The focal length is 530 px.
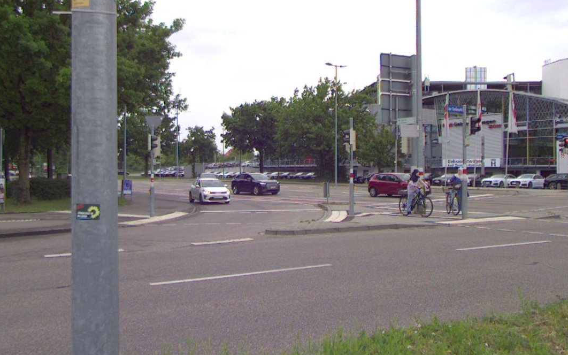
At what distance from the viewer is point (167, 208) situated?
22538 mm

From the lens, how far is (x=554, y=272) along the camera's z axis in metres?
7.77

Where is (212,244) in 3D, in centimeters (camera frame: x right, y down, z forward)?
(-145, 128, 1047)

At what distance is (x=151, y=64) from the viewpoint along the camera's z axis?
25.2 m

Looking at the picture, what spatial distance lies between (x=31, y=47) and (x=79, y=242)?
13.0m

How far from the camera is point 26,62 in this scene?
22.6 metres

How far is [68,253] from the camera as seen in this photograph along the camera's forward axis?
30.3 ft

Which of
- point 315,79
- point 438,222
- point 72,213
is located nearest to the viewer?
point 438,222

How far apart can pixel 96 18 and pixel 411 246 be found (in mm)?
8852

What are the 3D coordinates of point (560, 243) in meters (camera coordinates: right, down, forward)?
(5.34, 1.23, 10.74)

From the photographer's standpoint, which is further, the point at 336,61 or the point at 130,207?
the point at 336,61

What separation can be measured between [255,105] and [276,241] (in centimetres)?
6246

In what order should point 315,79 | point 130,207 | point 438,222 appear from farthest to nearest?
point 315,79, point 130,207, point 438,222

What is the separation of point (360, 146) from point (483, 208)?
37864mm

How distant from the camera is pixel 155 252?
30.9 ft

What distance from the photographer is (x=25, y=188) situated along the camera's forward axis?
25.4 meters

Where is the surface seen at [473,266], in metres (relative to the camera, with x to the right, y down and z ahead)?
(2.84, 1.29, 8.24)

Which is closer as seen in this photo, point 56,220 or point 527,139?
point 56,220

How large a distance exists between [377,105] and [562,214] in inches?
303

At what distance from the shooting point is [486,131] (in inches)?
2715

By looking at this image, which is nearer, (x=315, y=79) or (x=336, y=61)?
(x=336, y=61)

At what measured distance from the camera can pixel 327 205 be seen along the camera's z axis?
75.9 feet

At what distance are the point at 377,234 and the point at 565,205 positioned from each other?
13593mm
